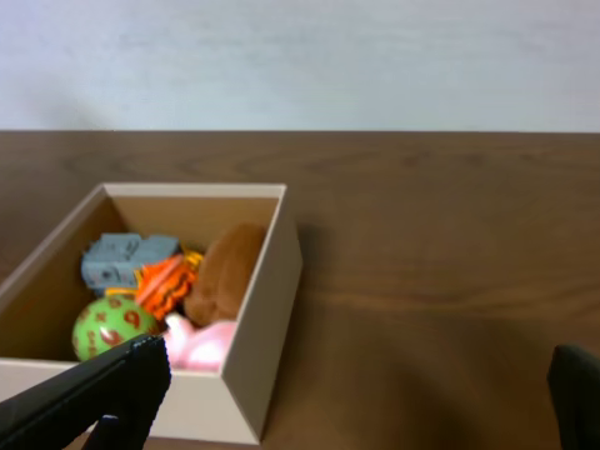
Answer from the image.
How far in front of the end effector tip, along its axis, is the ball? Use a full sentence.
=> The forward distance from the fingertips along the gripper's pointing direction to the ball is 18.6 centimetres.
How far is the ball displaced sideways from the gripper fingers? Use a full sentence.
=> The side-to-side move that centers the gripper on the ball is 19.3 centimetres left.
